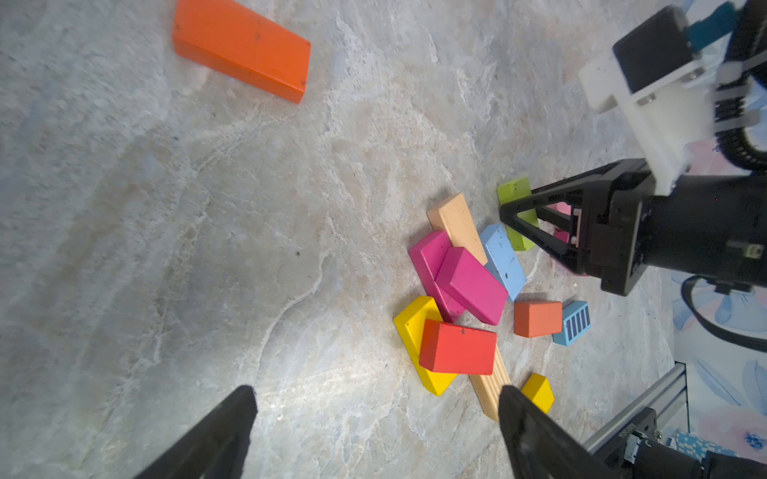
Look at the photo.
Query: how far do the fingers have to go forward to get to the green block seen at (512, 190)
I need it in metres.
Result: 0.175
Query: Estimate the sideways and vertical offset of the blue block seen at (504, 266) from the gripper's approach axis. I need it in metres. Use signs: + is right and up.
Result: [+0.111, -0.034]
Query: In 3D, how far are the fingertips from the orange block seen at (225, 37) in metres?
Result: 0.167
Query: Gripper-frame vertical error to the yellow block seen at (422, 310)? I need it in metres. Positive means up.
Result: -0.034
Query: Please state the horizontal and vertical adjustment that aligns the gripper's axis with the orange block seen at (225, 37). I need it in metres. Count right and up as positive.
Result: [-0.074, +0.113]
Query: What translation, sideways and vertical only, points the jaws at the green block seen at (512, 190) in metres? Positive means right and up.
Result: [+0.123, +0.019]
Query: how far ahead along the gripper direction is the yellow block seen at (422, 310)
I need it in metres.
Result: 0.084
